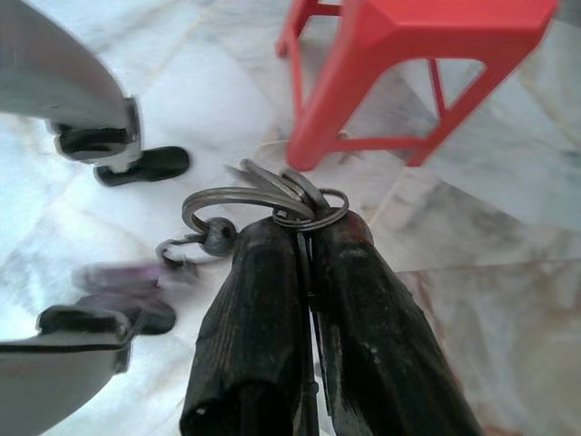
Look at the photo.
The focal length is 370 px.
In this picture, how far from the camera is the surface at (528, 86)? Answer in a sentence.
Answer: Looking through the camera, the surface at (528, 86) is about 95cm away.
How much distance lies between the surface at (549, 165) and the surface at (201, 358), point to point? Answer in a sentence.
Answer: distance from the surface at (549, 165) to the surface at (201, 358) is roughly 109cm
Which object lies further away from the lens, the surface at (201, 358) or the surface at (157, 92)? Answer in a sentence.
Answer: In terms of distance to the camera, between the surface at (201, 358) and the surface at (157, 92) the larger belongs to the surface at (157, 92).
The surface at (501, 123) is how far from the camera? Tell me briefly.
Answer: The depth of the surface at (501, 123) is 92cm.
what depth is the surface at (549, 165) at
Answer in a sentence.
Answer: The distance from the camera to the surface at (549, 165) is 91cm.
